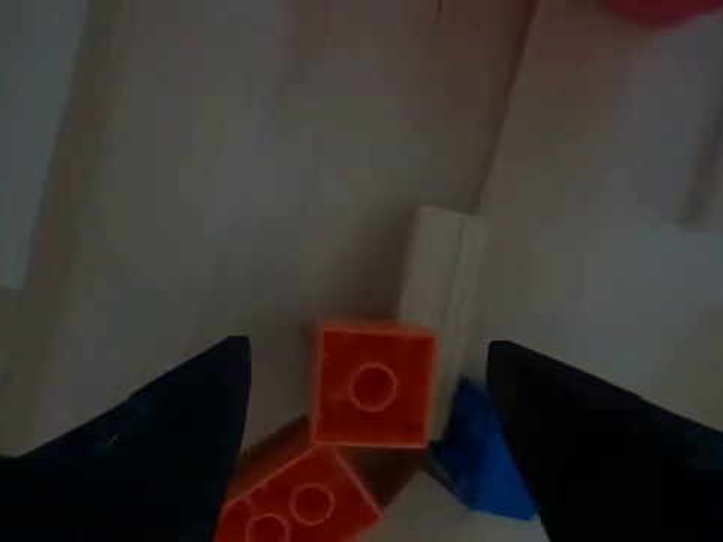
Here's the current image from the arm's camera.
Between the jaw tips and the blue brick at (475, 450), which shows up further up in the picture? The jaw tips are further up in the picture.
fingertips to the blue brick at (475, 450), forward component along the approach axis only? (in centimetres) It's 2 centimetres.
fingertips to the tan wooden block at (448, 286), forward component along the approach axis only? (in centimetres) It's 5 centimetres.
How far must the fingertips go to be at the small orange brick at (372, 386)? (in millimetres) The gap is 24 millimetres.
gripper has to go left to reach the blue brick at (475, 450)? No.
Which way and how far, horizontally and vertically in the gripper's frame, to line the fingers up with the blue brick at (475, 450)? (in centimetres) The gripper should go 3 centimetres to the right and 4 centimetres down.
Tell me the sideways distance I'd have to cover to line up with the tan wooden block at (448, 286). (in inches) Approximately 1 inch right.
